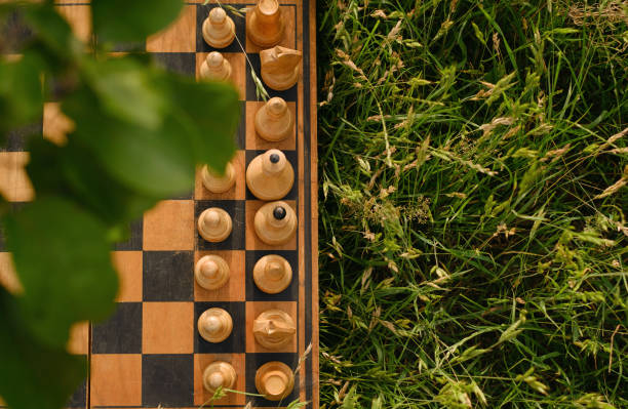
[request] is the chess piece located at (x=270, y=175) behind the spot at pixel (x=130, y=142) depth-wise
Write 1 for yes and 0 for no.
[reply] 1
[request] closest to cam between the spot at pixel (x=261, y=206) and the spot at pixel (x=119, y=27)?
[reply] spot at pixel (x=119, y=27)
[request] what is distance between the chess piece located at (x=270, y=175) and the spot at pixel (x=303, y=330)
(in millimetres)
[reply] 151
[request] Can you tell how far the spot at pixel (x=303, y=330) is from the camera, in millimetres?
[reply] 557
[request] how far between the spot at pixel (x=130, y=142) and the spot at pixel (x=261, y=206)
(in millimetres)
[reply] 337
